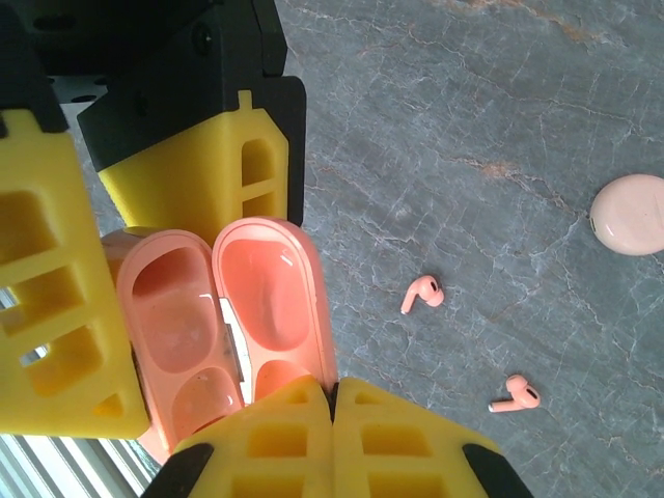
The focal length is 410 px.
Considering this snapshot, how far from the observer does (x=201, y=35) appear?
0.08 meters

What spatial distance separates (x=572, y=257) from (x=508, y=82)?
0.12 m

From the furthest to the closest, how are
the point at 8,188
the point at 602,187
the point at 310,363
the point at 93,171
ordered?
the point at 93,171 > the point at 602,187 > the point at 310,363 > the point at 8,188

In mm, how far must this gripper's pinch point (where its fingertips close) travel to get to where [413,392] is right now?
212

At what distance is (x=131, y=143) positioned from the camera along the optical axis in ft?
0.33

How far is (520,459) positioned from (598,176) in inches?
7.73

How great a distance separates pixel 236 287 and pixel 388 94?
0.23 metres

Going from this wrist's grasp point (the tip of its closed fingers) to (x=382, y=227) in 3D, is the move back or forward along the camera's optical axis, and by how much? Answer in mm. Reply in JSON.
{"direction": "forward", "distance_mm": 194}

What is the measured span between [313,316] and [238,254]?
20 millimetres

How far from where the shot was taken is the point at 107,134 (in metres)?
0.10

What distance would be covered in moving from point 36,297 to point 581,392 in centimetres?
30.6

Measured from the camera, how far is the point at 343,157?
0.29 metres

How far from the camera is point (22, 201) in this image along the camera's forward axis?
5.4 centimetres

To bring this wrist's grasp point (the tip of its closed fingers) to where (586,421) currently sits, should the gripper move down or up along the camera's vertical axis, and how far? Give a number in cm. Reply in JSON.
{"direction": "down", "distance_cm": 8.2}

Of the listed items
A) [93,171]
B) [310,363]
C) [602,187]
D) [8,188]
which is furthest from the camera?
[93,171]

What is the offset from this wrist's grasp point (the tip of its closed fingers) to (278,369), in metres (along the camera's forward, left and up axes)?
(-0.003, 0.013, 0.007)

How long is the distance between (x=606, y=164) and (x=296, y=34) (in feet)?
0.76

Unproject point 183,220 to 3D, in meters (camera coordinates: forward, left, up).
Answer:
(0.096, 0.036, 0.006)

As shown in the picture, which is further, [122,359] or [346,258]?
[346,258]

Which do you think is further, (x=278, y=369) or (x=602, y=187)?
(x=602, y=187)

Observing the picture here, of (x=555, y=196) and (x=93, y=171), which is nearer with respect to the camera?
(x=555, y=196)

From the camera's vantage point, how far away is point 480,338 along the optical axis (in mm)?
277

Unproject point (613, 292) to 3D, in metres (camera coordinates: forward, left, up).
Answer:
(0.261, -0.180, -0.030)

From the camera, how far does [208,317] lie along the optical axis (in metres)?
0.09

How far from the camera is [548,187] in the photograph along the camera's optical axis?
267 millimetres

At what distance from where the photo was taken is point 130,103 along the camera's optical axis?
0.10 m

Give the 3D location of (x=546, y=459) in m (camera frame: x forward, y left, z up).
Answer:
(0.272, -0.142, -0.145)
